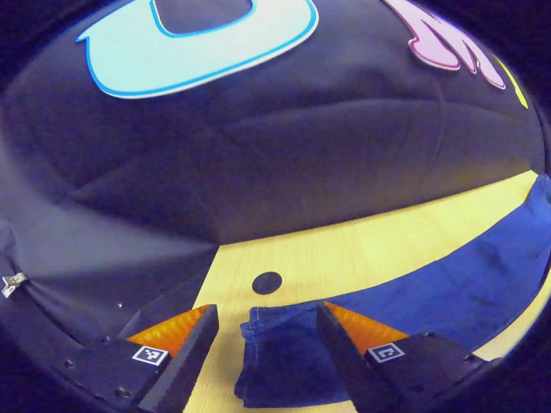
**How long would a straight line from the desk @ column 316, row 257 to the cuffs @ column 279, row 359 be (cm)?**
approx. 22.0 centimetres

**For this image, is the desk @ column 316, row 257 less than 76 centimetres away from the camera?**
yes

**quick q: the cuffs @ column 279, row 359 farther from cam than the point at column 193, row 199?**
no

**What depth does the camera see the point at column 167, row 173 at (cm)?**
approx. 26.3 centimetres

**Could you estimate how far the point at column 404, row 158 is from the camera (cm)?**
approx. 25.6 centimetres

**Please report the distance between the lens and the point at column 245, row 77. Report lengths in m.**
approx. 0.172 metres

